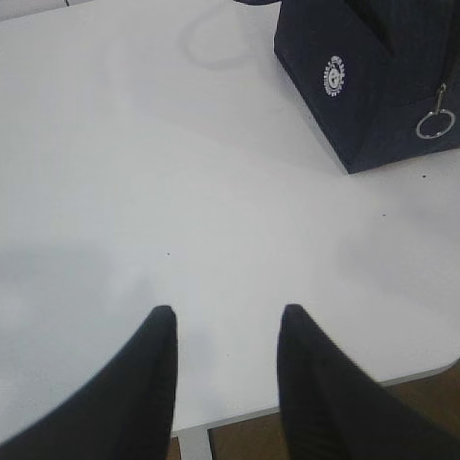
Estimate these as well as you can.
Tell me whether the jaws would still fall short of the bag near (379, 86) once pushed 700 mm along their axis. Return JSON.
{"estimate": false}
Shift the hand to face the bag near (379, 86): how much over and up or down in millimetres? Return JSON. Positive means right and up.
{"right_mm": 124, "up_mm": 36}
